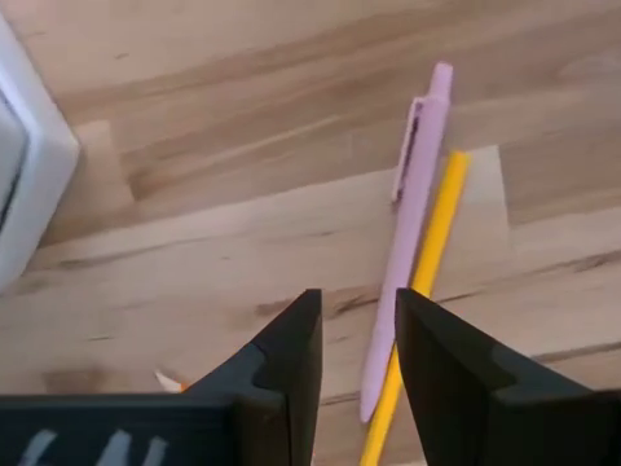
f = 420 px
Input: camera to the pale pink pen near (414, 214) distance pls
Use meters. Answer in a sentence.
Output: The pale pink pen near (414, 214) appears at a camera distance of 0.157 meters.
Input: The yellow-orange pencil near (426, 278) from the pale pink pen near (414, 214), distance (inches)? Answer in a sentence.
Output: The Euclidean distance from the yellow-orange pencil near (426, 278) to the pale pink pen near (414, 214) measures 1.0 inches.
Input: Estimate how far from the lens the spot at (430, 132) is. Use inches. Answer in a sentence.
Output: In camera coordinates, the spot at (430, 132) has a depth of 5.9 inches.
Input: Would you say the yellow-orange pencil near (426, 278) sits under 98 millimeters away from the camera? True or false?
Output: False
